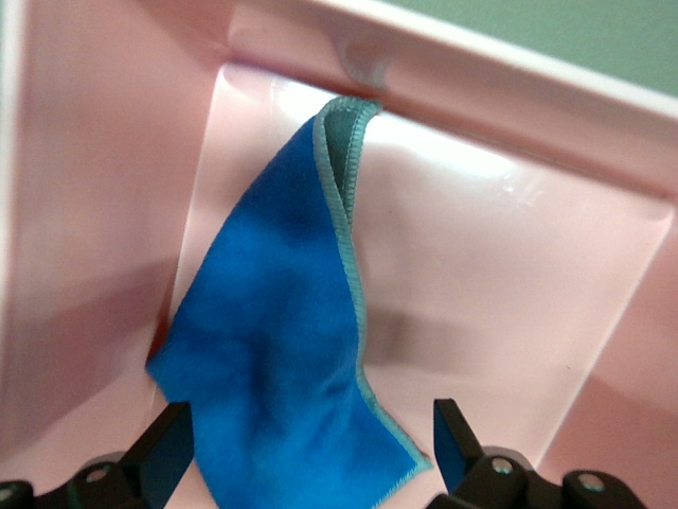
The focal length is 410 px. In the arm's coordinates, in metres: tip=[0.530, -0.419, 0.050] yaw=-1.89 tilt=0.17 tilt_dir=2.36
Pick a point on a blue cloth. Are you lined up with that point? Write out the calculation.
Blue cloth: at (262, 349)
Going straight down, the gripper lands at: (320, 375)
Error right in the picture ≈ -0.029 m
Error up in the picture ≈ 0.007 m
Picture right, in the arm's axes = (cos(yaw), sin(yaw)) = (cos(-1.89), sin(-1.89)) = (-0.314, -0.949)
Picture up, in the arm's axes = (-sin(yaw), cos(yaw)) = (0.949, -0.314)
Move = error right · picture right + error up · picture up = -0.029 · (-0.314, -0.949) + 0.007 · (0.949, -0.314) = (0.016, 0.025) m
Goal = tip + move = (0.530, -0.419) + (0.016, 0.025) = (0.546, -0.394) m
Length of the move = √(0.016² + 0.025²) = 0.030 m
Lined up (within 0.02 m)? 0.030 ≥ 0.02, so no
